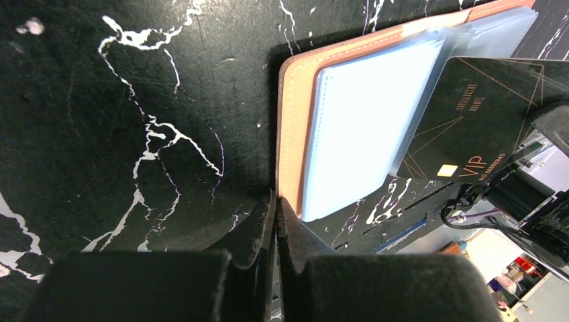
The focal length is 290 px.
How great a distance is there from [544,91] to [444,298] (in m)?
0.147

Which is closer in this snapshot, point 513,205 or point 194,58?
point 194,58

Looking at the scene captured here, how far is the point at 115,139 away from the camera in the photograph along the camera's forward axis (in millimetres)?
87

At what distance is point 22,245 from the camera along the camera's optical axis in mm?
93

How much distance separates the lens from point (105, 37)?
0.069 meters

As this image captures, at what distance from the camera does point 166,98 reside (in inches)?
3.41

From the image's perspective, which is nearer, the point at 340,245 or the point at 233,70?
the point at 233,70

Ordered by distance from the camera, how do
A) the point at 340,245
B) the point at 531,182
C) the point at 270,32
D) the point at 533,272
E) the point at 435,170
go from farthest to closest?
the point at 533,272 → the point at 531,182 → the point at 340,245 → the point at 435,170 → the point at 270,32

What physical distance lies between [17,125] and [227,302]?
0.073 metres

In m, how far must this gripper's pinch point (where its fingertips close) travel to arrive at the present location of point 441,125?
0.095

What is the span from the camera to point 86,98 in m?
0.075

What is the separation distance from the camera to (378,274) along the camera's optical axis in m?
0.032

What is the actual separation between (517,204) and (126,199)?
1.561 feet

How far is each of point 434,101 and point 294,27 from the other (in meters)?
0.086

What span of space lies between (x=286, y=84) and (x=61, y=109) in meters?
0.065

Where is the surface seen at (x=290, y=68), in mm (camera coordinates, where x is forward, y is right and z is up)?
(96, 4, 31)

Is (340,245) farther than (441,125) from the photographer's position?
Yes

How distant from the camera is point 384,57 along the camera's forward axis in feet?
0.351

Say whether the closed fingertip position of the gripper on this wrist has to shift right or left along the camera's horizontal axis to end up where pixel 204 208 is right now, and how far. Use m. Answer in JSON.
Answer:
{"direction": "left", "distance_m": 0.031}

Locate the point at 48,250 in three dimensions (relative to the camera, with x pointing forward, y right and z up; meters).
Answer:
(0.099, -0.080, -0.030)

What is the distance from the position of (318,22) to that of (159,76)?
0.055m

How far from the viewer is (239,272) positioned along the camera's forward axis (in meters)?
0.042

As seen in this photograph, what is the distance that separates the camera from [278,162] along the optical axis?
123 mm

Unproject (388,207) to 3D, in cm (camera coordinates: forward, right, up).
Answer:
(26.4, 10.0, -4.0)

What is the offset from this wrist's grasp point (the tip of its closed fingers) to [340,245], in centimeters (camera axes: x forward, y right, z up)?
(11.7, 5.9, -5.7)

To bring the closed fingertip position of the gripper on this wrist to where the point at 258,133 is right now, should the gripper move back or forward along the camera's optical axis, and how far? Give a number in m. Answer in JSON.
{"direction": "back", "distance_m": 0.033}

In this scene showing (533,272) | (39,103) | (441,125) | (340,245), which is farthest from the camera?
(533,272)
